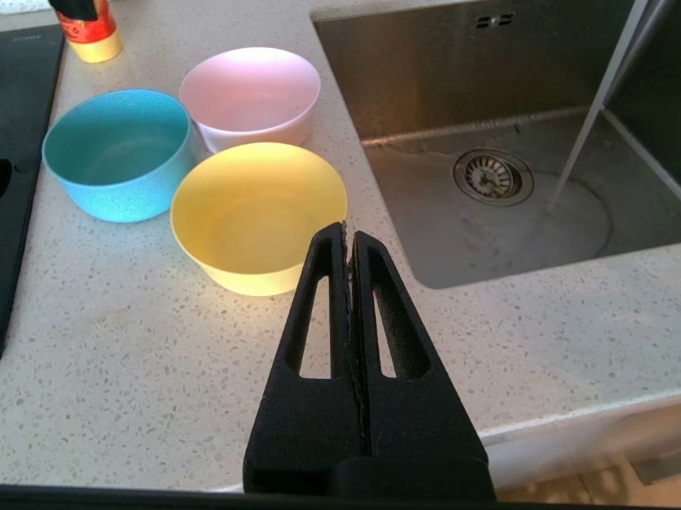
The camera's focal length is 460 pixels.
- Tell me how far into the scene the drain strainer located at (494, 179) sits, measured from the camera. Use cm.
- Depth: 66.0 centimetres.
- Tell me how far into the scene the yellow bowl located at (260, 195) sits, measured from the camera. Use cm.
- Depth: 36.4 centimetres.
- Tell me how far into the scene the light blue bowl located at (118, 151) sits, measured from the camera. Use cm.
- Depth: 40.8 centimetres.
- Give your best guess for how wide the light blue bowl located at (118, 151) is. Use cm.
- Just about 11.4 centimetres.
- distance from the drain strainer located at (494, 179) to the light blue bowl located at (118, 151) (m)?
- 0.507 metres or so.
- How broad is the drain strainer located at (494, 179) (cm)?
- My estimate is 11.2 centimetres.
